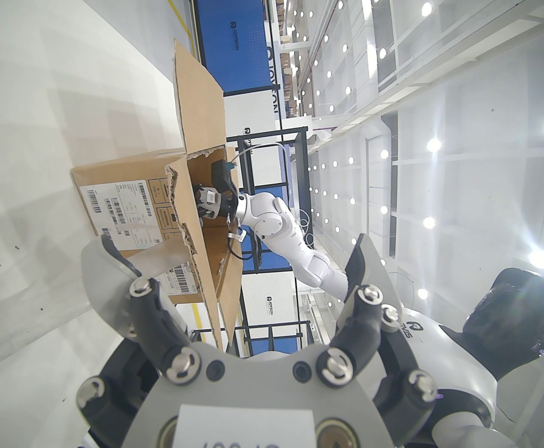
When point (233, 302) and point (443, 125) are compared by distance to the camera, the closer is point (233, 302).
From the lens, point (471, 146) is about 325 cm away.
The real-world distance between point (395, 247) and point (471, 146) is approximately 254 cm.
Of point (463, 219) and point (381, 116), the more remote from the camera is point (381, 116).
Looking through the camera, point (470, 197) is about 336 cm away.
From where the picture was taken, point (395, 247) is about 489 cm away.
